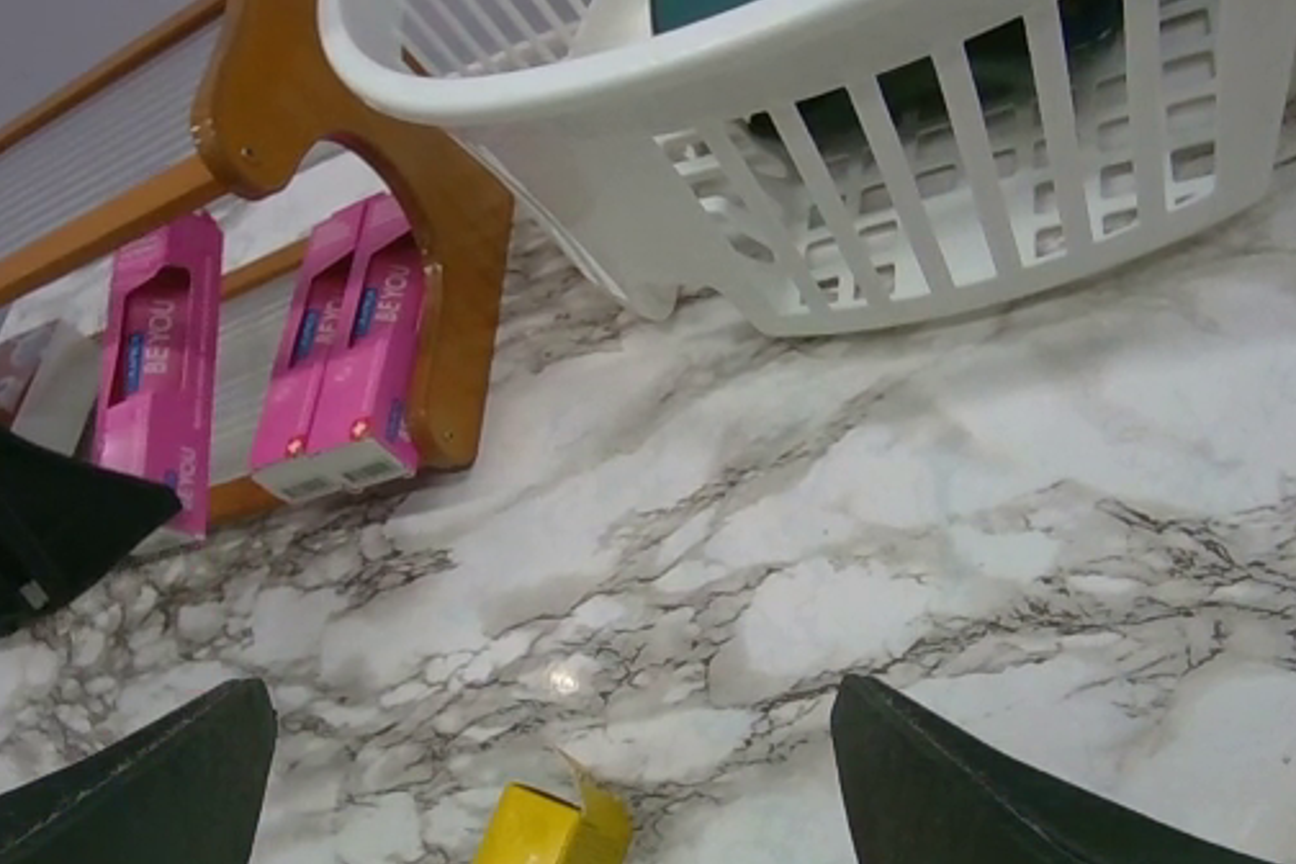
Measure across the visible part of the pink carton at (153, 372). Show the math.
True size ≈ 4.9 cm
Opposite edges: (103, 370), (213, 376)
Size in the image = √((213 − 103)² + (376 − 370)²) = 110 px
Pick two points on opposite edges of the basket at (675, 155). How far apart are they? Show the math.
True size ≈ 24.8 cm
Opposite edges: (459, 141), (1274, 141)
Size in the image = 1274 − 459 = 815 px
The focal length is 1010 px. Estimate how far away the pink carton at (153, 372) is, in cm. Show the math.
Depth = focal length × true size / size in the image = 1010 × 4.9 / 110 = 45.0 cm
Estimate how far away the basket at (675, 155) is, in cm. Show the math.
Depth = focal length × true size / size in the image = 1010 × 24.8 / 815 = 30.7 cm
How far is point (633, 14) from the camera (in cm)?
52.3
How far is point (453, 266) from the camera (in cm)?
47.7
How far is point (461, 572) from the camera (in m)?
0.44
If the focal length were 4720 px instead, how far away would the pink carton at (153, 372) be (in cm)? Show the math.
Depth = focal length × true size / size in the image = 4720 × 4.9 / 110 = 210.3 cm
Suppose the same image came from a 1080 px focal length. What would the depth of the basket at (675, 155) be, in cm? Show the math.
Depth = focal length × true size / size in the image = 1080 × 24.8 / 815 = 32.9 cm
